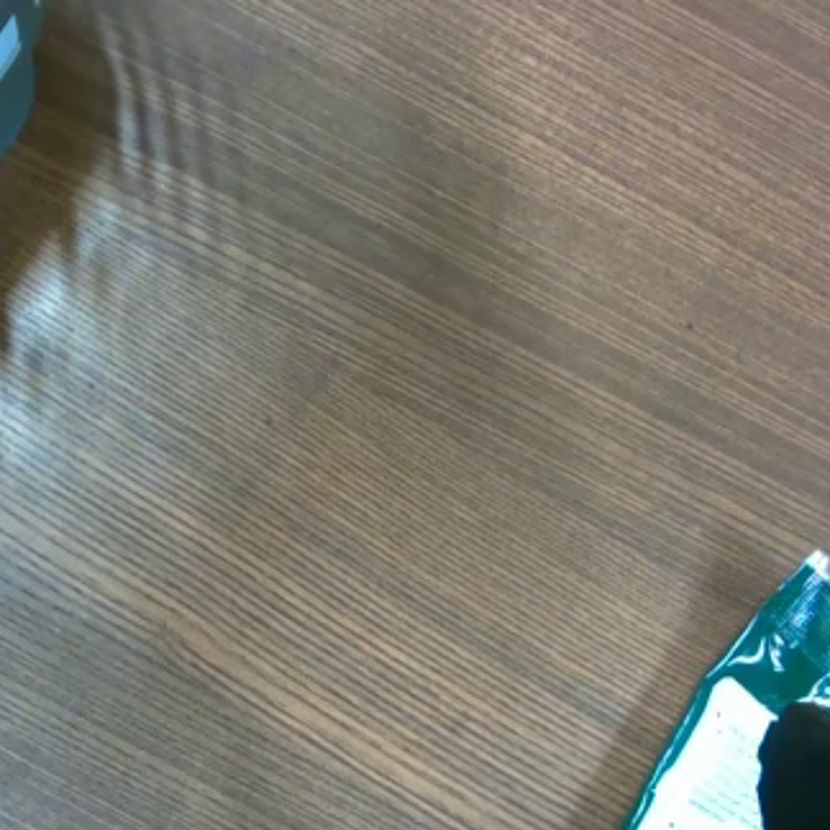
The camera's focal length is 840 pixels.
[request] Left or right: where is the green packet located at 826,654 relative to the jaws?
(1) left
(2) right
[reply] (2)
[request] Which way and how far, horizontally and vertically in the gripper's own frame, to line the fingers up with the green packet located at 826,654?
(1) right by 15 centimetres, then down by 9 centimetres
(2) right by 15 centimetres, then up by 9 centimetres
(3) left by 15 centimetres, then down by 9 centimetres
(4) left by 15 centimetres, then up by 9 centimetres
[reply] (1)
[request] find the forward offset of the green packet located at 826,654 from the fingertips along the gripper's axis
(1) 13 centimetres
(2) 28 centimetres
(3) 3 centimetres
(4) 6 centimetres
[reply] (1)
